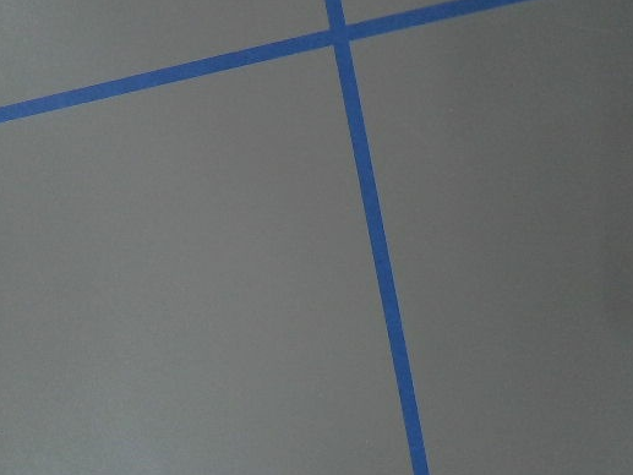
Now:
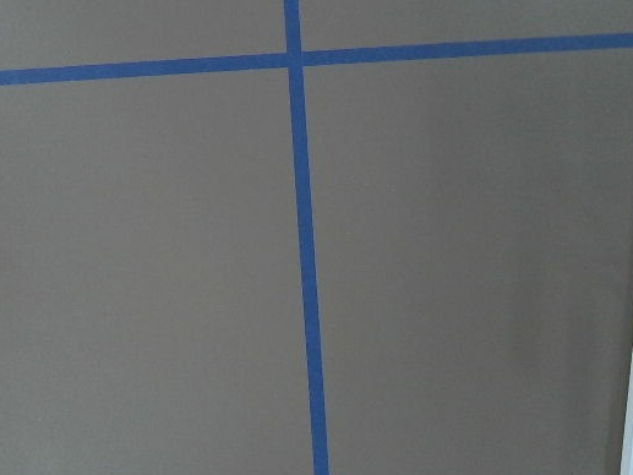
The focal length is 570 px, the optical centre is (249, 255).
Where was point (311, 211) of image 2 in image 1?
[376, 192]
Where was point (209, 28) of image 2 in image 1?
[246, 17]
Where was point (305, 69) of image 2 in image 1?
[351, 43]
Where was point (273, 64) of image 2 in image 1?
[317, 44]
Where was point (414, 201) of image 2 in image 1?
[485, 167]
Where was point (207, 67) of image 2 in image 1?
[249, 59]
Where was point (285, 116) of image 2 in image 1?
[337, 98]
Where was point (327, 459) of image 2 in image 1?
[422, 439]
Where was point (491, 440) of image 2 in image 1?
[593, 403]
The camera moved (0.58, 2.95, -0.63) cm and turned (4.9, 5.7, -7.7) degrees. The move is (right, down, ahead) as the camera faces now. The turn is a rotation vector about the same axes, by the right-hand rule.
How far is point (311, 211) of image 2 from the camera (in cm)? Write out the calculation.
In image 1: (376, 192)
Lens distortion: small
Corrected for the turn = (376, 192) rotated by (-4.9, -5.7, 7.7) degrees = (321, 255)
Disparity in y = 255 - 211 = 44 px
Pixels from centre = 255 - 255 = 0 px
Depth = (focal length * move down - pixels from centre * move ahead) / disparity = (570 * 2.95 - 0 * (-0.63)) / 44 = (1681.5 - 0) / 44 = 1681.5 / 44 = 38.2 cm
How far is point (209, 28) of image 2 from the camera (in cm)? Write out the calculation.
In image 1: (246, 17)
Lens distortion: small
Corrected for the turn = (246, 17) rotated by (-4.9, -5.7, 7.7) degrees = (218, 70)
Disparity in y = 70 - 28 = 42 px
Pixels from centre = 70 - 255 = -185 px
Depth = (focal length * move down - pixels from centre * move ahead) / disparity = (570 * 2.95 - (-185) * (-0.63)) / 42 = (1681.5 - 116.55) / 42 = 1564.95 / 42 = 37.3 cm
